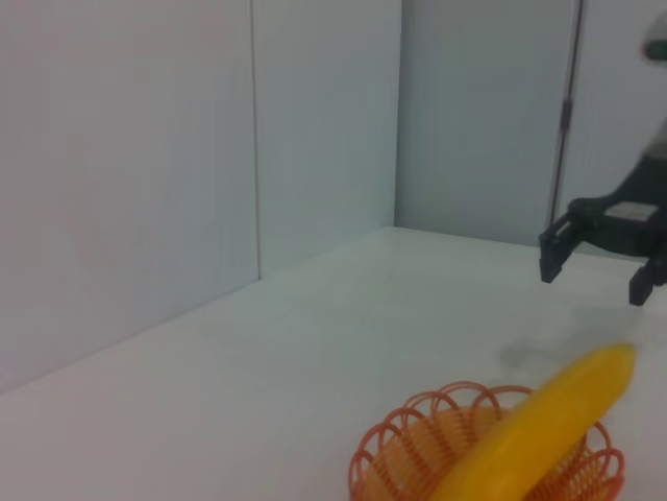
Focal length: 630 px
Find the real distance, not the image one, between the spot at pixel [236, 366] and the spot at pixel [414, 423]. Report lengths in m. Tell me briefly.
Answer:
Roughly 0.225 metres.
Give the pixel coordinates of the basket.
Answer:
[417, 443]
Please identify which of the spot at pixel [462, 163] and the spot at pixel [523, 361] is nearest the camera. Tell me briefly.
Answer:
the spot at pixel [523, 361]
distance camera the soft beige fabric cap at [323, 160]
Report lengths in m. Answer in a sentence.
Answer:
I don't see the soft beige fabric cap anywhere in the frame.
